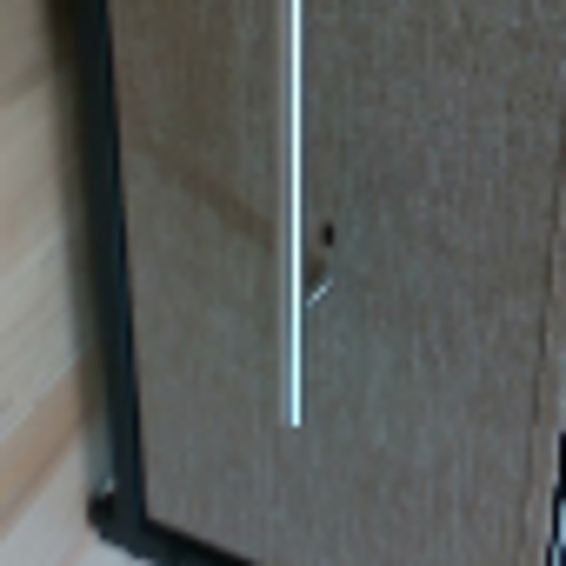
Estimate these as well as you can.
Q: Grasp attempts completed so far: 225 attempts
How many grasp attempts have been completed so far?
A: 225 attempts
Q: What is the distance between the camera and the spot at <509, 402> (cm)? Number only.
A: 32.3
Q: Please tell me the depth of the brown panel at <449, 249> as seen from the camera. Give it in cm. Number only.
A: 31.4
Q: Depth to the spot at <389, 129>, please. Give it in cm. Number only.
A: 30.9
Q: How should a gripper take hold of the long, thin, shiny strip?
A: Gently, across its narrow width
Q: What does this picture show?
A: A blurry close view of a flat surface with a fine grain and a dark border, with a thin bright strip running down it and pale wood planks to the left.
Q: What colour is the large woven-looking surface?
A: Greyish brown
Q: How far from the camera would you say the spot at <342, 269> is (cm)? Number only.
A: 33.5
